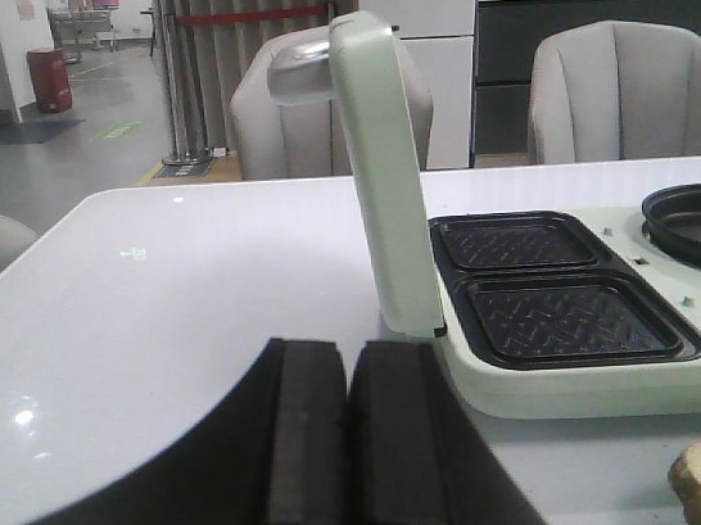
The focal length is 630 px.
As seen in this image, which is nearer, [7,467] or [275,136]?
[7,467]

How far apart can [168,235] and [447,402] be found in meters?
0.69

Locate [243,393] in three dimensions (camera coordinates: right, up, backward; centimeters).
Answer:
(-1.6, -2.0, -9.6)

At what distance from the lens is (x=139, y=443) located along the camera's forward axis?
41.0 cm

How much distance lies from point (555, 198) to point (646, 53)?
2.551 ft

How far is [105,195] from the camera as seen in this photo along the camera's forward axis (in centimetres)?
90.8

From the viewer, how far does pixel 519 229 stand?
56.3cm

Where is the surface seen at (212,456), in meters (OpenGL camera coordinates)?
(-0.017, -0.024, -0.079)

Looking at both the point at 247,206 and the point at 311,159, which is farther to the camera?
the point at 311,159

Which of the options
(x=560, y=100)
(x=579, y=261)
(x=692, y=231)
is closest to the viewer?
(x=579, y=261)

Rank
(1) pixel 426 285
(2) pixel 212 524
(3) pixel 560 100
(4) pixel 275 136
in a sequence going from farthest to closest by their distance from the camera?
(4) pixel 275 136 → (3) pixel 560 100 → (1) pixel 426 285 → (2) pixel 212 524

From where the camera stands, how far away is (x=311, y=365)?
0.349 feet

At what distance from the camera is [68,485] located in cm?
38.0

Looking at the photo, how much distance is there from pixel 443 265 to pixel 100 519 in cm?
43.9

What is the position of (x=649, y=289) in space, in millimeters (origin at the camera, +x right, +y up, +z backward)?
(206, -18, -437)

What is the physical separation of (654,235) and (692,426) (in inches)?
6.38

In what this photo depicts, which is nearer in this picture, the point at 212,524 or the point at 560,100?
the point at 212,524

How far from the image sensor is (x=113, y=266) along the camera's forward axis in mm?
672

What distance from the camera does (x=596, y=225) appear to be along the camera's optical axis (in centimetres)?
54.8

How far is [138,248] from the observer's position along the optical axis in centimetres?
71.4

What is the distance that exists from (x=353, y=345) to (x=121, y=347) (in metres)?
0.19

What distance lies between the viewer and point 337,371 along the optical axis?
4.15 inches

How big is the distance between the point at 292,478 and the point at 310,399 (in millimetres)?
17
